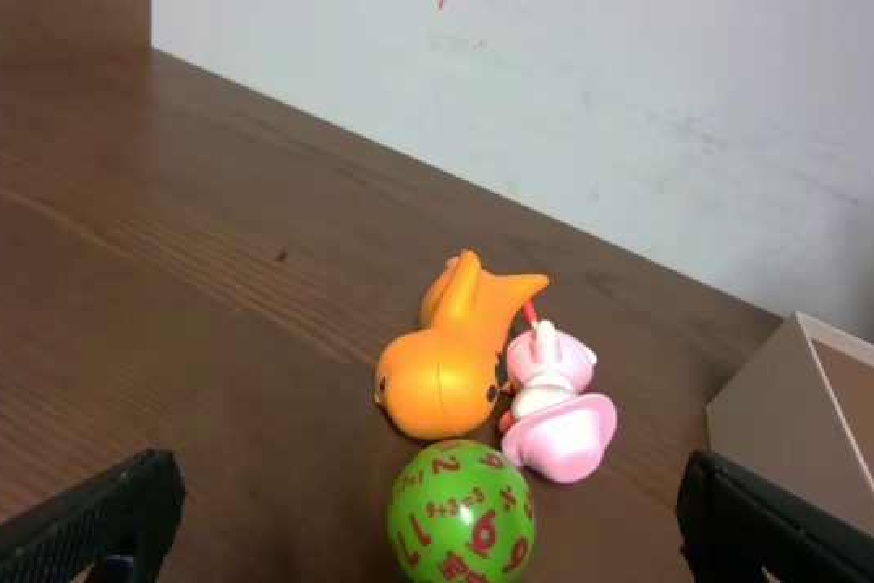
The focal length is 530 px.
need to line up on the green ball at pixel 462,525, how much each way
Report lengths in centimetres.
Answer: Right by 1.7 centimetres, then down by 10.4 centimetres
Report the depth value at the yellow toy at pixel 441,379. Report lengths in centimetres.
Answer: 27.5 centimetres
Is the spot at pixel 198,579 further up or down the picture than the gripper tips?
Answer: Down
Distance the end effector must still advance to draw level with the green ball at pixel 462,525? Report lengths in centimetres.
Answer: 7.8 centimetres
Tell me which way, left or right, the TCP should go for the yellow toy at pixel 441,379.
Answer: Right
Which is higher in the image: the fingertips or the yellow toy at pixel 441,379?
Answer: The yellow toy at pixel 441,379
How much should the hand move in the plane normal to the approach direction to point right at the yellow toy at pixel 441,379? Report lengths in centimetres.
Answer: Right by 1.0 centimetres, then down by 8.9 centimetres
